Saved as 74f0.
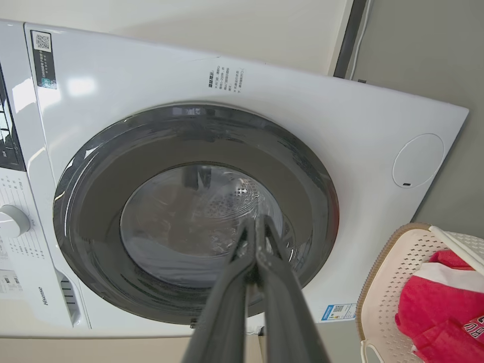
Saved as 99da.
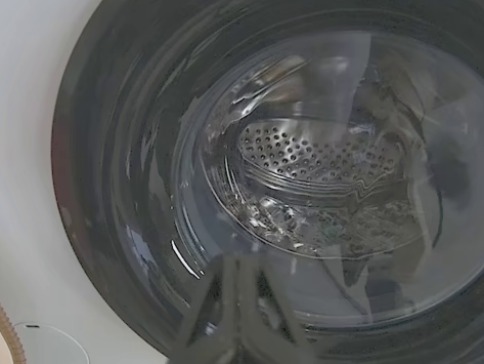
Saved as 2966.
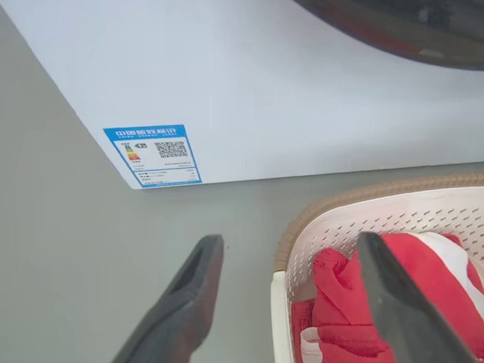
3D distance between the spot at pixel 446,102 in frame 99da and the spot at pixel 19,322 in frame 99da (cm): 55.7
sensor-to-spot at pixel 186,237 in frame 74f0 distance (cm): 49.8
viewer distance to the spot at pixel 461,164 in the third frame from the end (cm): 42.4
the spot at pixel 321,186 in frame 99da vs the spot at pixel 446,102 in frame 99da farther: spot at pixel 321,186 in frame 99da
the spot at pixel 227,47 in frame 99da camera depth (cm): 37.9
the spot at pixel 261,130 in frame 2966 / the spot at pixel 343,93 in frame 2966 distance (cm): 8.5
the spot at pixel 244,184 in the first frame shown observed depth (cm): 43.2
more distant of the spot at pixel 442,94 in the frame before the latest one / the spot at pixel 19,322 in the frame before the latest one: spot at pixel 19,322 in the frame before the latest one
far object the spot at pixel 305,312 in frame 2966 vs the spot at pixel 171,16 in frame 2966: spot at pixel 305,312 in frame 2966
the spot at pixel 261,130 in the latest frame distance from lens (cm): 31.8
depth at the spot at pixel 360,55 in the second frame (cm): 38.5
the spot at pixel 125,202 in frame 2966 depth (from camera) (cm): 46.6
